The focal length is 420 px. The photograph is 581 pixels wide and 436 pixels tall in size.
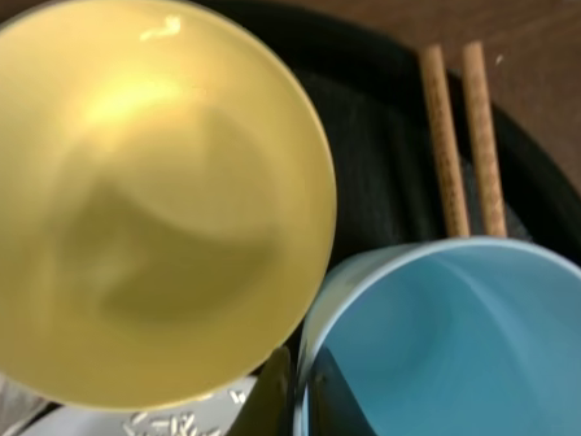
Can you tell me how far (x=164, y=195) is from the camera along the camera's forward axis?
0.542 feet

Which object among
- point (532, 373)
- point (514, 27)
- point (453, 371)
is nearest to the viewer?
point (532, 373)

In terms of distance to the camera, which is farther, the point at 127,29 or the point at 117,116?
the point at 117,116

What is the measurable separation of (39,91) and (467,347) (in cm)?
16.1

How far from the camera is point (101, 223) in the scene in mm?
161

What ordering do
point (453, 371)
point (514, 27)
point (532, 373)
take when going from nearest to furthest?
point (532, 373), point (453, 371), point (514, 27)

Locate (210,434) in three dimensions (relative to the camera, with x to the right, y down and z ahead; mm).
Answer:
(-31, 83, 162)

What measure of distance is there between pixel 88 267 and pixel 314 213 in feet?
0.28

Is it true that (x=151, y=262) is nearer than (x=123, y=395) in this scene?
No

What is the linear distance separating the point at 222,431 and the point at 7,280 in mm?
93

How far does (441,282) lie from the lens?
0.15 metres

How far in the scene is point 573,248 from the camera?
166mm

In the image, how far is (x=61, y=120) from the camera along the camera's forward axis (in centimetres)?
14.6

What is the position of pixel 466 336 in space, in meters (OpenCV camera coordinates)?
(0.059, 0.040, 0.139)

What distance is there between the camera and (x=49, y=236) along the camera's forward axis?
0.492ft

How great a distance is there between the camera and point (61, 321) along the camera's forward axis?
0.454ft

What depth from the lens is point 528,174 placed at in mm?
162

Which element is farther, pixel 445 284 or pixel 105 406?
pixel 445 284

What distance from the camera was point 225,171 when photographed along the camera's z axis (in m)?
0.16

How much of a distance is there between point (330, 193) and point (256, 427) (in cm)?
8.2

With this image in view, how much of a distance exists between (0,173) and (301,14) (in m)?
0.12

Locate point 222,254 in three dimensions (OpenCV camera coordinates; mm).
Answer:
(-26, 14, 163)

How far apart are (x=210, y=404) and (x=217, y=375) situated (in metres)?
0.04
